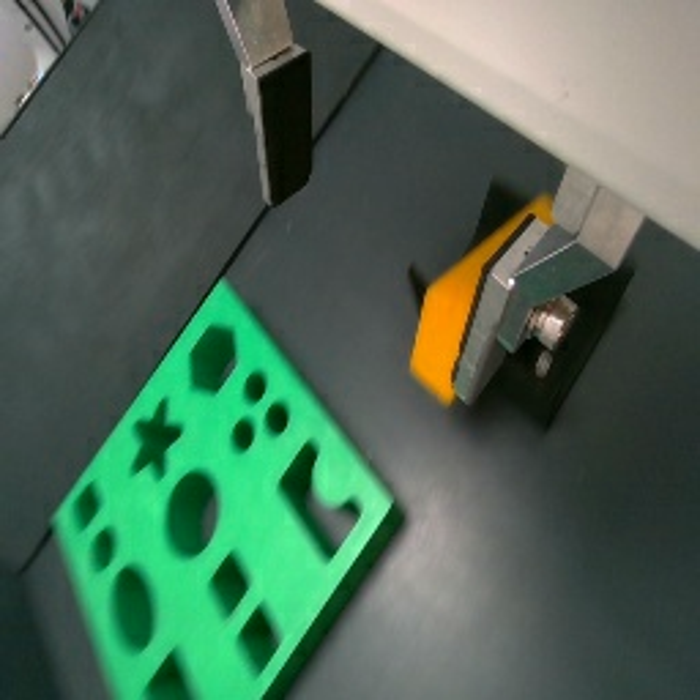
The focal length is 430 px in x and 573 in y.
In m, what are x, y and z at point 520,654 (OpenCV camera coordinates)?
(0.123, 0.156, 0.292)

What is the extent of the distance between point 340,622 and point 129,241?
0.343m

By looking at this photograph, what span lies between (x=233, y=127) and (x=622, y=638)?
0.470 m

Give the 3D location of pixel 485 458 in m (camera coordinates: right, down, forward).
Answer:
(0.112, 0.062, 0.335)

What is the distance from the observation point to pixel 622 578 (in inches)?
11.22

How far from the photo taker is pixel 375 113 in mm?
469

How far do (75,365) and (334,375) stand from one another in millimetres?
272

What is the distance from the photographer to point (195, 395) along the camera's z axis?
38.1cm

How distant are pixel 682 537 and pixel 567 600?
0.261 ft

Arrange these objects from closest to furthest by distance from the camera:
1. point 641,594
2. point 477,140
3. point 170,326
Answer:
point 641,594, point 477,140, point 170,326

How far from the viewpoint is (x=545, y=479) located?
1.039 feet

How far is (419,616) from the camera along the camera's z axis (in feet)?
1.047

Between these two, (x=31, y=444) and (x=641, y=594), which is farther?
(x=31, y=444)

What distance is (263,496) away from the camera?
333 mm

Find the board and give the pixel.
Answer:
(220, 507)

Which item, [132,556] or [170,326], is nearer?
[132,556]

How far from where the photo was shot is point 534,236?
10.0cm

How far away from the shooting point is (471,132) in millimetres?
423
